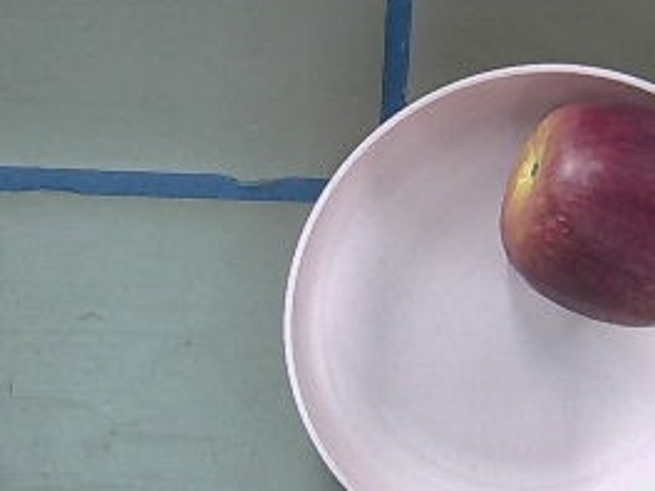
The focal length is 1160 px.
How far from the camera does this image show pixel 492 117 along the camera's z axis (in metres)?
0.442

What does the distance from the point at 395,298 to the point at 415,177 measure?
4.9 centimetres

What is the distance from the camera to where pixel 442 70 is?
45.5 centimetres

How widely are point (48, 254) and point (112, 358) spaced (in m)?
0.049

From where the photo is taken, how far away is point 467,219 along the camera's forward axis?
457 millimetres

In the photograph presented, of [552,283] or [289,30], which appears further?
[289,30]

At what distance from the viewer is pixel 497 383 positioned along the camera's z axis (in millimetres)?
467

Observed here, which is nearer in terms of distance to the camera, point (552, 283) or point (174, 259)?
point (552, 283)

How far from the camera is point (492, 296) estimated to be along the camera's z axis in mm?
462

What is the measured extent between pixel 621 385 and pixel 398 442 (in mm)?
93

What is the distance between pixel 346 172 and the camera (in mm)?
431

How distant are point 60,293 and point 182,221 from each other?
5.8cm

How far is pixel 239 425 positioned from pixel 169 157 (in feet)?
0.371

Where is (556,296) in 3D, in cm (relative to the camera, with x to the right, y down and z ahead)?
(8.1, 1.8, 41.1)

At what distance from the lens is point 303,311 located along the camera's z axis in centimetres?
44.9

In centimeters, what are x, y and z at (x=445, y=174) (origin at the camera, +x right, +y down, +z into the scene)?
(4.6, -2.7, 45.3)

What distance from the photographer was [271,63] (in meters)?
0.454

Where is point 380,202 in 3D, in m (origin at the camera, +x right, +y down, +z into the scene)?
(0.021, -0.017, 0.451)

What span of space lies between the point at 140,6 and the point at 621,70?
188 millimetres

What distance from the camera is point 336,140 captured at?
458mm
